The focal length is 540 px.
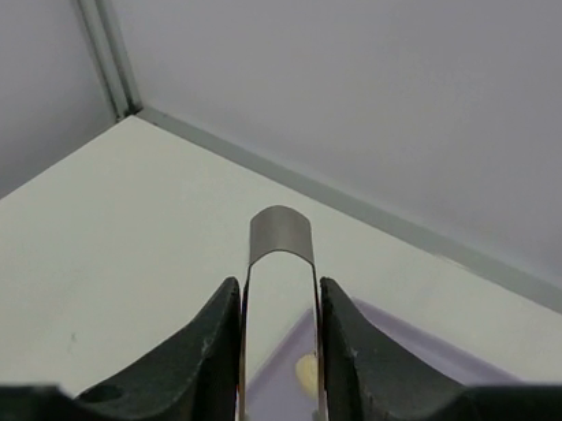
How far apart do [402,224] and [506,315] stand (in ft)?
0.41

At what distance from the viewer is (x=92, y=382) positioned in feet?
1.24

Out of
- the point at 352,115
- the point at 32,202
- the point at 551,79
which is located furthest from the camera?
the point at 32,202

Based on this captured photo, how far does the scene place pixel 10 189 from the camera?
0.59 meters

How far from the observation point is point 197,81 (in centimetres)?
56.4

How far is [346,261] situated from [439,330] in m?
0.09

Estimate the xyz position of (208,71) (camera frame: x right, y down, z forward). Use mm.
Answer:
(-73, -139, 541)

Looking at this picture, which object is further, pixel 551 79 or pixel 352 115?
pixel 352 115

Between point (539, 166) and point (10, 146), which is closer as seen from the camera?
point (539, 166)

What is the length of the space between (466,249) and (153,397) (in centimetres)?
42.6

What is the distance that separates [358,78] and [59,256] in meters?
0.30

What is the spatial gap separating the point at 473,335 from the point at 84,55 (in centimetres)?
49.8

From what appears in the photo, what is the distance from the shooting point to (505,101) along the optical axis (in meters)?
0.36

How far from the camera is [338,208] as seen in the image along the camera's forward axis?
506mm

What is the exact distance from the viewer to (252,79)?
510mm

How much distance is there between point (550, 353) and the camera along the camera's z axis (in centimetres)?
36.8

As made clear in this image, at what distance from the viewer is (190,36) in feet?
1.73

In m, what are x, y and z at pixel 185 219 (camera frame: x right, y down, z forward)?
(-0.087, 0.008, 0.491)

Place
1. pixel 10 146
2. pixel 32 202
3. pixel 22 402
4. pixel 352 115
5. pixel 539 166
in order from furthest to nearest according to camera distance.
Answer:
pixel 10 146
pixel 32 202
pixel 352 115
pixel 539 166
pixel 22 402

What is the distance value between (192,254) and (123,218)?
0.282 feet

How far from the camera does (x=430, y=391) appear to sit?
0.08 metres

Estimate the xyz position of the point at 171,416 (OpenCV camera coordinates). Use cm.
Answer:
(-1.3, 2.5, 6.3)

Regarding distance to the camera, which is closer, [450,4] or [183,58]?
[450,4]
